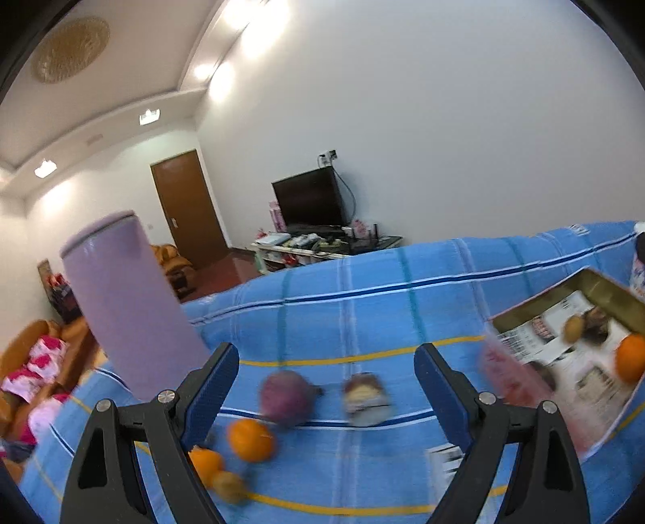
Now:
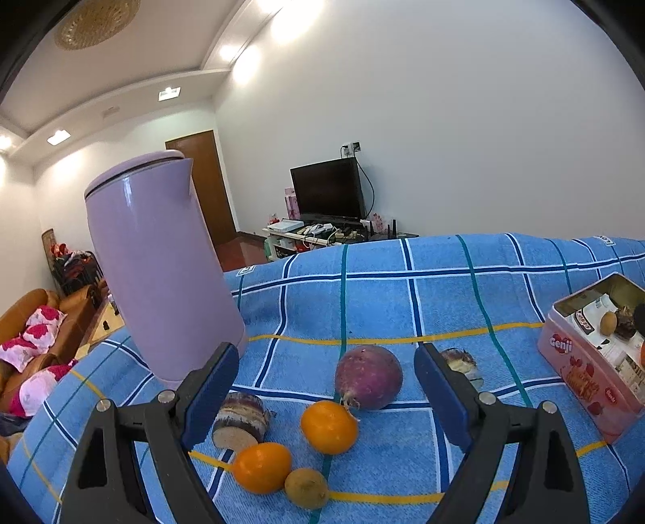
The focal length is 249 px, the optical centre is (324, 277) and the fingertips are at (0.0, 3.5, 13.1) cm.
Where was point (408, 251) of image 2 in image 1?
[346, 271]
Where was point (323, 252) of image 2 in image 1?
[270, 278]
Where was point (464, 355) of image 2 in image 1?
[371, 380]
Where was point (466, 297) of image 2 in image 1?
[402, 314]
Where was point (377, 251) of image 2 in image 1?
[315, 274]
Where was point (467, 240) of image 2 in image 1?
[408, 252]
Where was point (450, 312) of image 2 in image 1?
[384, 330]
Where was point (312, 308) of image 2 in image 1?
[259, 333]
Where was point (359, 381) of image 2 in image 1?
[269, 403]
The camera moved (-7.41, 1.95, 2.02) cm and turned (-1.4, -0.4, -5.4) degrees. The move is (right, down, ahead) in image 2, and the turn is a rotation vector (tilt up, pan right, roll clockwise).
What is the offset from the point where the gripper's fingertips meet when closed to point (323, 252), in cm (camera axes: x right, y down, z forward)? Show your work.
In image 1: (270, 278)
Lens distortion: small
Without the rotation = (270, 278) rotated by (1.4, 0.4, 5.4) degrees = (272, 267)
Parallax in x = 272 - 323 = -51 px
Pixels from centre = 272 - 324 = -52 px
Depth = (focal length · move right - pixels from centre · move ahead) / parallax = (249 · (-7.41) - (-52) · 2.02) / (-51) = (-1845.09 - (-105.04)) / (-51) = -1740.05 / (-51) = 34.1 cm
Right of the camera = (x - centre x) · depth / focal length = (323 - 324) · 34.1 / 249 = -0.1 cm
Down from the camera = (y - centre y) · depth / focal length = (252 - 277) · 34.1 / 249 = -3.4 cm
Offset = (right, down, depth) - fingertips = (-0.1, -3.4, 34.1) - (0.0, 3.5, 13.1) = (-0.1, -6.9, 21.0) cm
If I closed now, would that point be between the fingertips? no
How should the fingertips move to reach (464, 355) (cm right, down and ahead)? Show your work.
In image 1: (371, 380)
Lens distortion: too large to triangulate
Depth ≈ 15.9 cm
Right of the camera ≈ 10.5 cm
Down from the camera ≈ 5.8 cm
Offset = (right, down, depth) - fingertips = (10.5, 5.8, 15.9) - (0.0, 3.5, 13.1) = (10.5, 2.3, 2.8) cm
If I closed now, would that point be between the fingertips? no
